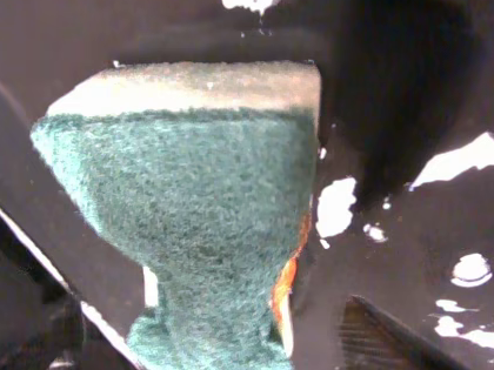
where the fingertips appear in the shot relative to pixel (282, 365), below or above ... Above.
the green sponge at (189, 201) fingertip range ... 3.9 cm.
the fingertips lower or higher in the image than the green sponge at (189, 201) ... Lower.
